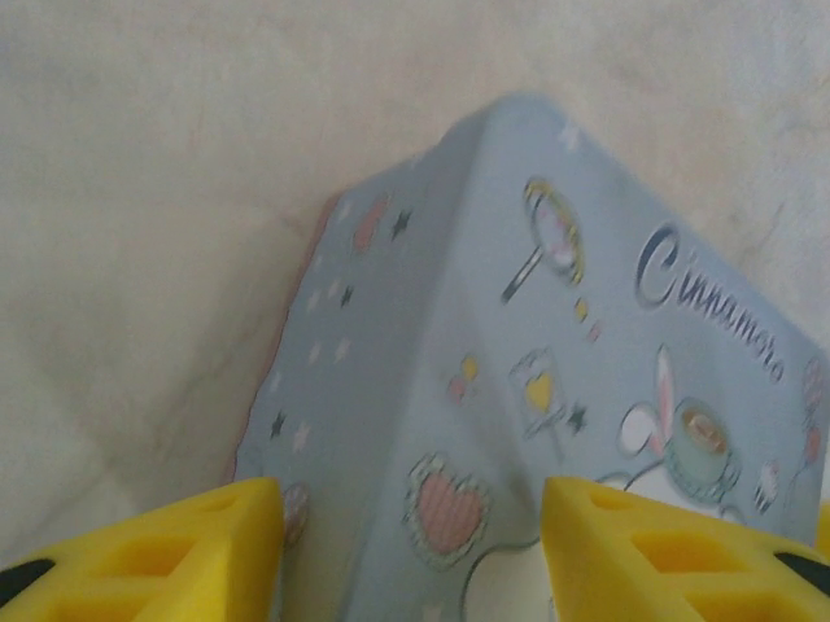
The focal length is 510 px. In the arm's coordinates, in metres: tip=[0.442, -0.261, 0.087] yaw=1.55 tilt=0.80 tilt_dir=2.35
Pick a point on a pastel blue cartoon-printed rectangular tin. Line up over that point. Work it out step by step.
Pastel blue cartoon-printed rectangular tin: pixel (509, 323)
Going straight down, the gripper lands at: (411, 505)
Gap right in the image ~ 0.013 m
Gap up in the image ~ 0.033 m
Image right, in the arm's axes = (cos(yaw), sin(yaw)) = (cos(1.55), sin(1.55)) = (0.021, 1.000)
Image up, in the arm's axes = (-sin(yaw), cos(yaw)) = (-1.000, 0.021)
Move = gap right * image right + gap up * image up = 0.013 * (0.021, 1.000) + 0.033 * (-1.000, 0.021) = (-0.033, 0.014) m
Goal = tip + move = (0.442, -0.261) + (-0.033, 0.014) = (0.409, -0.247) m
Length of the move = sqrt((-0.033)**2 + 0.014**2) = 0.036 m
Already lined up (within 0.02 m)? 0.036 >= 0.02, so no
